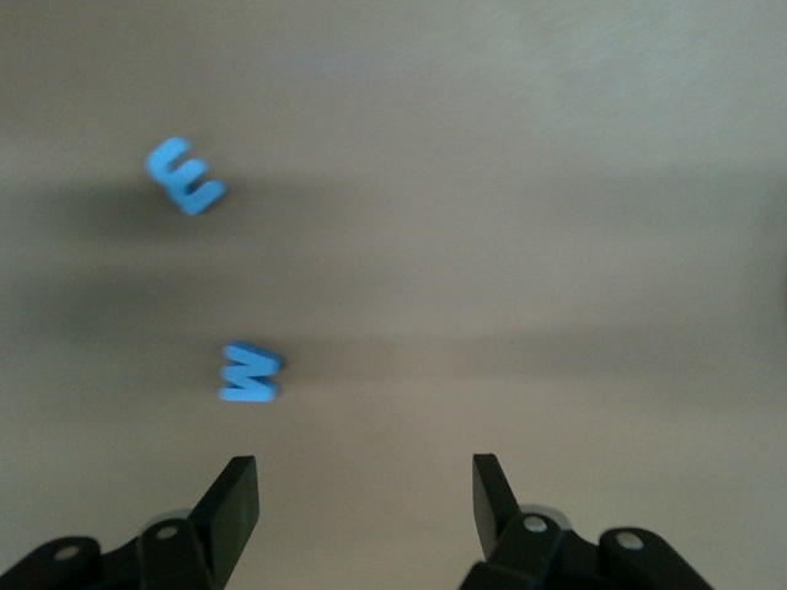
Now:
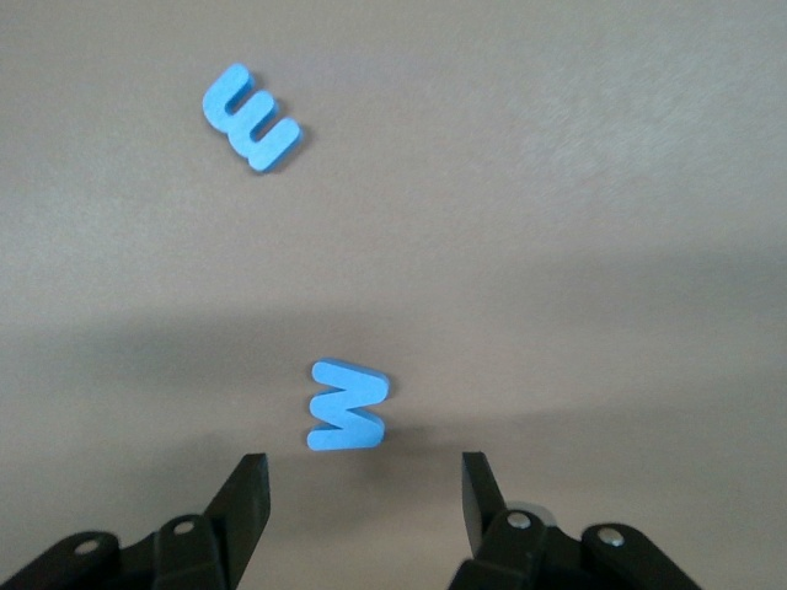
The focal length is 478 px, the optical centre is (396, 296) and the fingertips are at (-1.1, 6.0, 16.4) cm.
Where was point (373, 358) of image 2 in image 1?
[270, 343]
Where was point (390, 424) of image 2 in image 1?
[283, 384]
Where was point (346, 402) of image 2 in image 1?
[248, 372]
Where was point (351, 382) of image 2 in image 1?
[252, 360]
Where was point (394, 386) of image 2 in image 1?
[286, 362]
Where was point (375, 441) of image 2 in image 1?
[270, 398]
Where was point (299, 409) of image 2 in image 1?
[210, 373]
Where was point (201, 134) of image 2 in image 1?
[146, 181]
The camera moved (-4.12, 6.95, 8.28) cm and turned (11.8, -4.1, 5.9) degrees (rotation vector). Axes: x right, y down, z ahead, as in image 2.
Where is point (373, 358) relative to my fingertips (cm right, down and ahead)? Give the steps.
Same point in image 1: (270, 343)
Lens distortion: small
Corrected for the turn = (270, 343) rotated by (-11.8, 4.1, -5.9) degrees = (312, 456)
Shift in y = 456 - 358 = 98 px
Pixels from centre = 456 - 296 = 160 px
Depth = (focal length · move down - pixels from centre · move ahead) / shift = (478 · 6.95 - 160 · 8.28) / 98 = (3322.1 - 1324.8) / 98 = 1997.3 / 98 = 20.4 cm
Right of the camera = (x - centre x) · depth / focal length = (373 - 396) · 20.4 / 478 = -1.0 cm
Down from the camera = (y - centre y) · depth / focal length = (358 - 296) · 20.4 / 478 = 2.6 cm
From the fingertips = (right, down, depth) - fingertips = (-1.0, 2.6, 20.4) - (-1.1, 6.0, 16.4) = (0.1, -3.4, 4.0) cm
Would the fingertips close on that exact spot? no
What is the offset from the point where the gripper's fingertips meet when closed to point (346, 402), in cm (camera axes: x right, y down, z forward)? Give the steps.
Same point in image 1: (248, 372)
Lens distortion: small
Corrected for the turn = (248, 372) rotated by (-11.8, 4.1, -5.9) degrees = (291, 489)
Shift in y = 489 - 402 = 87 px
Pixels from centre = 489 - 296 = 193 px
Depth = (focal length · move down - pixels from centre · move ahead) / shift = (478 · 6.95 - 193 · 8.28) / 87 = (3322.1 - 1598.04) / 87 = 1724.06 / 87 = 19.8 cm
Right of the camera = (x - centre x) · depth / focal length = (346 - 396) · 19.8 / 478 = -2.1 cm
Down from the camera = (y - centre y) · depth / focal length = (402 - 296) · 19.8 / 478 = 4.4 cm
From the fingertips = (right, down, depth) - fingertips = (-2.1, 4.4, 19.8) - (-1.1, 6.0, 16.4) = (-1.0, -1.6, 3.4) cm
Would the fingertips close on that exact spot? no
